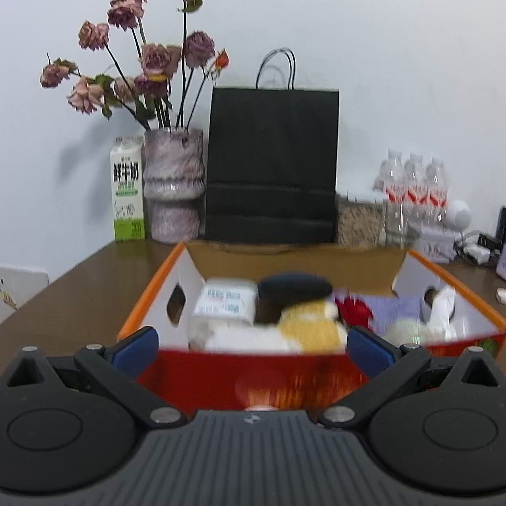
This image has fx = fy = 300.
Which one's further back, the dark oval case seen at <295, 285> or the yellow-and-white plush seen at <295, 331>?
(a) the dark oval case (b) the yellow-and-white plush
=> a
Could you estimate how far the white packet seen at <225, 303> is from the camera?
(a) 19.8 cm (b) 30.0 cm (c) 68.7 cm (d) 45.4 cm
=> b
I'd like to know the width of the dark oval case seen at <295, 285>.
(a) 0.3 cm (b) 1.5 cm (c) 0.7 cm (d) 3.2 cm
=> d
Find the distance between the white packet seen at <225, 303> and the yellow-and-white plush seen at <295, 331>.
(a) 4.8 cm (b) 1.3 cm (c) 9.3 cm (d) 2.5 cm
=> c
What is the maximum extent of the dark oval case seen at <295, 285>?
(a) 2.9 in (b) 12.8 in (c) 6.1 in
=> a
